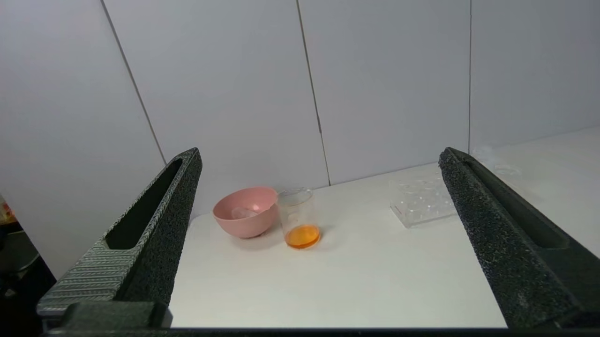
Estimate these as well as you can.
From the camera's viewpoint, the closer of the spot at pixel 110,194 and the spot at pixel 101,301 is the spot at pixel 101,301.
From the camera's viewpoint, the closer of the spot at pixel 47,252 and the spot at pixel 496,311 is the spot at pixel 496,311.
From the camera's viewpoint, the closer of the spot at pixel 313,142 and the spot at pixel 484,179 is the spot at pixel 484,179.
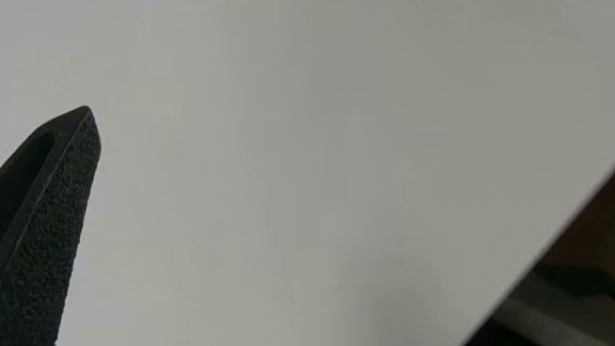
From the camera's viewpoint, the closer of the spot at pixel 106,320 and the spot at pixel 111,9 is the spot at pixel 106,320.
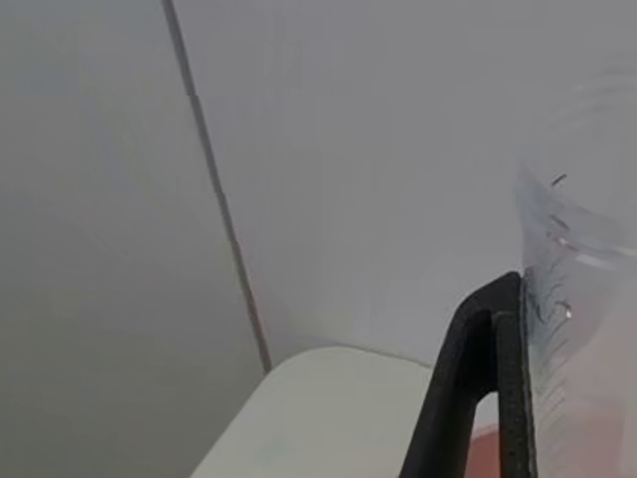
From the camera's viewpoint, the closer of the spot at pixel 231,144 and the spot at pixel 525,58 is the spot at pixel 525,58.
